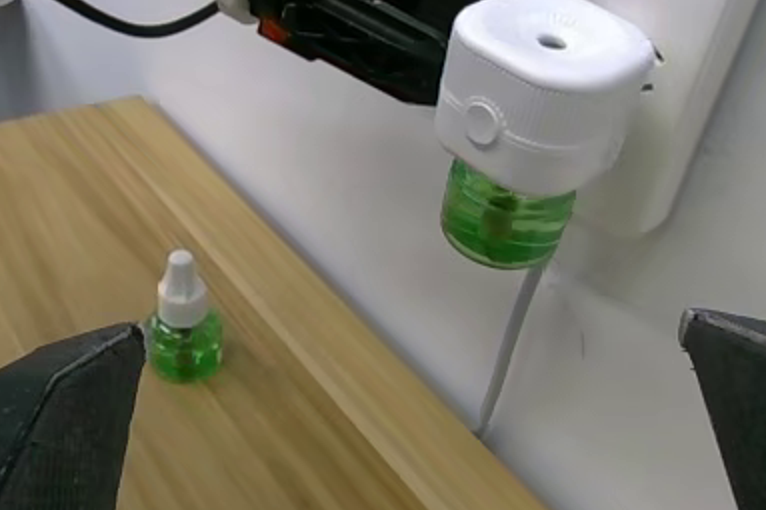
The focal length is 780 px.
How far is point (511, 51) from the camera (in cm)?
23.8
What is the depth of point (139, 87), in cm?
72.4
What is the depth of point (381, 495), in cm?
39.8
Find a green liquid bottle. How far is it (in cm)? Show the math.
Pixel: (505, 229)
Edges: (445, 205), (560, 238)
Apparent size = sqrt((560 - 445)**2 + (238 - 205)**2) = 120 px
Physical size ~ 4.4 cm
Depth = focal length * physical size / apparent size = 780 * 4.4 / 120 = 28.6 cm
